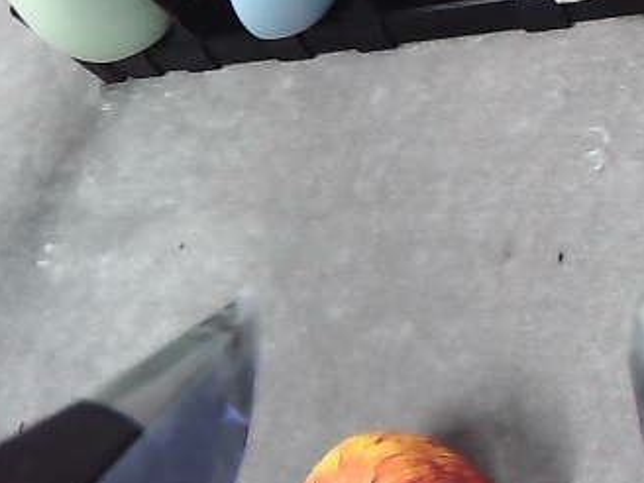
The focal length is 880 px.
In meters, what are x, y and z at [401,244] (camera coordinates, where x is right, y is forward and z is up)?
(0.036, 0.408, -0.002)

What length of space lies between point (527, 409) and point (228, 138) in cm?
24.1

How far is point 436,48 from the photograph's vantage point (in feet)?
1.456

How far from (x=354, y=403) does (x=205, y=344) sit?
282mm

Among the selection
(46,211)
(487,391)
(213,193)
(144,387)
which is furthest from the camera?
(46,211)

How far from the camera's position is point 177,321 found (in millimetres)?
467

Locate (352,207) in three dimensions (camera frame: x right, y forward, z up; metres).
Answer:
(0.015, 0.433, 0.017)

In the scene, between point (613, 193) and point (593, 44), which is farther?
point (593, 44)

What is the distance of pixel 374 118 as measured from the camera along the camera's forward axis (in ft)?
1.472

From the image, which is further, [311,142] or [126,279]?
[126,279]

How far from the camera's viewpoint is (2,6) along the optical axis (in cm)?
71.5

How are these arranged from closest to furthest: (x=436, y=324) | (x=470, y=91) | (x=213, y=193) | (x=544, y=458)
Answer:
(x=544, y=458)
(x=436, y=324)
(x=470, y=91)
(x=213, y=193)

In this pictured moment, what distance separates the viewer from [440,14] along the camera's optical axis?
1.403ft

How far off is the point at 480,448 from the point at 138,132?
0.304m

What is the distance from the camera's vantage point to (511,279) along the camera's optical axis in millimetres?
368

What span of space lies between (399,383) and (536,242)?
0.273ft

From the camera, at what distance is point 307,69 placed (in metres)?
0.492

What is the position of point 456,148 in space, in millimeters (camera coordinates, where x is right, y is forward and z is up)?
(63, 412, 44)

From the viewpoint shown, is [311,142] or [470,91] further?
[311,142]

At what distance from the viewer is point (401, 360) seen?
0.384 meters

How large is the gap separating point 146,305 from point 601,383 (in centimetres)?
25.0

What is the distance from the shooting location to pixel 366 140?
17.52 inches

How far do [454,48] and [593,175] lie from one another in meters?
0.112
